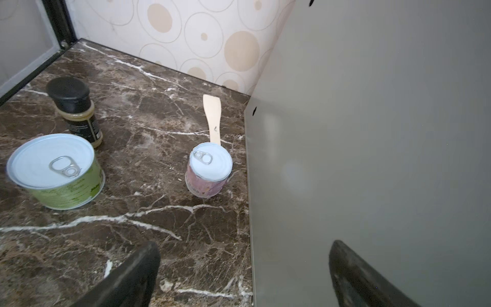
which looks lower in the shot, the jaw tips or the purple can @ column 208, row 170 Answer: the jaw tips
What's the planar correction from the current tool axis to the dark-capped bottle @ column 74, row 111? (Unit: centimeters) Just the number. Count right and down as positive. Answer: (-22.4, -3.2)
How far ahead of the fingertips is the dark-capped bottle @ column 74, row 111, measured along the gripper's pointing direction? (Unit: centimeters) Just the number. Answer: 17.2
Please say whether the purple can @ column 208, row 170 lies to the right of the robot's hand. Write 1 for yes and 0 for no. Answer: 0
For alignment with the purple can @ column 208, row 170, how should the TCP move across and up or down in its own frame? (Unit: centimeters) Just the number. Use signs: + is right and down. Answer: (-5.4, 6.3)
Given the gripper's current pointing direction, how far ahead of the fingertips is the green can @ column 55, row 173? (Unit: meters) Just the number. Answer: 0.115
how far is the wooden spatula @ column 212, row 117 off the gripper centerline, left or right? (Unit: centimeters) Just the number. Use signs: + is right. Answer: -7.3
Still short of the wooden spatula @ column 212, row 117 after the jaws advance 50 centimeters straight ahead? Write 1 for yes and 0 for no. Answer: 0
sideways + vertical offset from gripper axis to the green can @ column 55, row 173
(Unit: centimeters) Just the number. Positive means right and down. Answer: (-22.1, 2.3)
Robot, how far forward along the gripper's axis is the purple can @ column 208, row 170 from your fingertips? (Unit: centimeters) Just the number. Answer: 18.3
